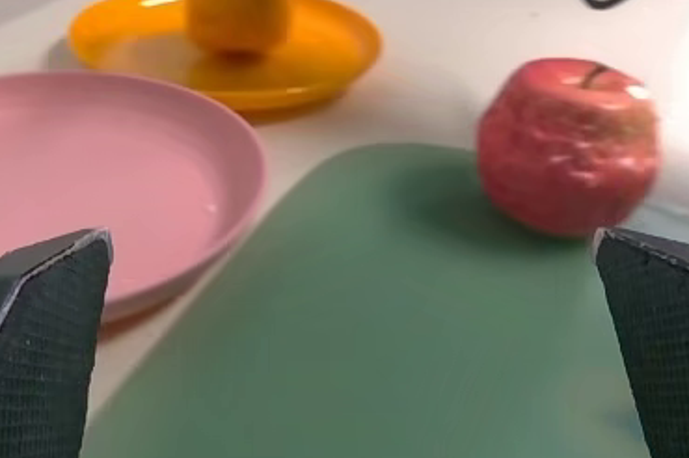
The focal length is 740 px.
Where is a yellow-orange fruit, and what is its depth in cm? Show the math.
Location: (235, 8)
Edge pixels: (187, 8), (289, 8)
Span in pixels = 289 - 187 = 102 px
True span ≈ 6.1 cm
Distance = focal length × true span / span in pixels = 740 × 6.1 / 102 = 44.3 cm
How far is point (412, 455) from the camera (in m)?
0.220
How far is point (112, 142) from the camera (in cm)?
36.1
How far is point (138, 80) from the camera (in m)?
0.378
